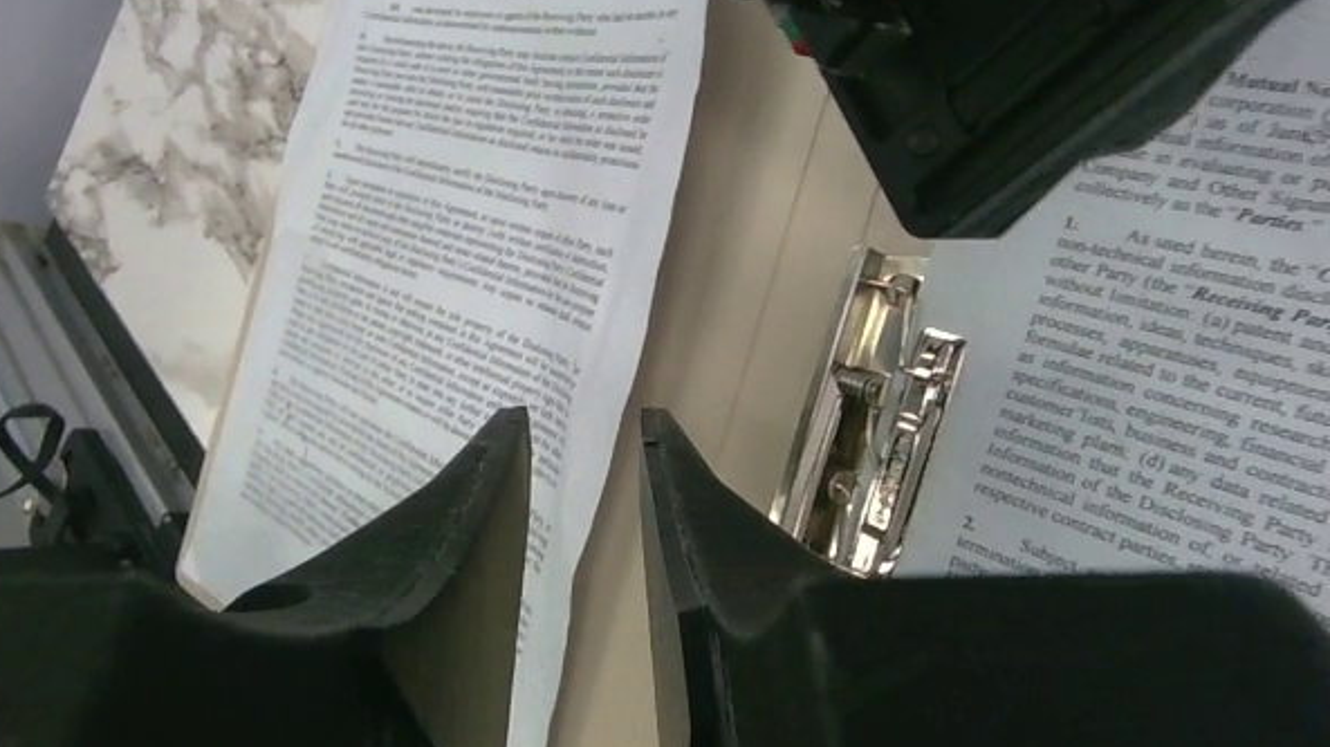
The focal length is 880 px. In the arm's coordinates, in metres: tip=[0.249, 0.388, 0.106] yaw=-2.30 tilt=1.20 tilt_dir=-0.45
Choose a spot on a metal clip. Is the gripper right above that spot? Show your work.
Metal clip: pixel (871, 422)
Going straight down, the gripper lands at: (801, 460)
Error right in the image ≈ 0.019 m
Error up in the image ≈ 0.007 m
Image right, in the arm's axes = (cos(yaw), sin(yaw)) = (cos(-2.30), sin(-2.30)) = (-0.666, -0.746)
Image up, in the arm's axes = (-sin(yaw), cos(yaw)) = (0.746, -0.666)
Move = error right × image right + error up × image up = 0.019 × (-0.666, -0.746) + 0.007 × (0.746, -0.666) = (-0.007, -0.019) m
Goal = tip + move = (0.249, 0.388) + (-0.007, -0.019) = (0.242, 0.369) m
Distance to move = √((-0.007)² + (-0.019)²) = 0.02025 m
Lined up (within 0.02 m)? 0.02025 ≥ 0.02, so no
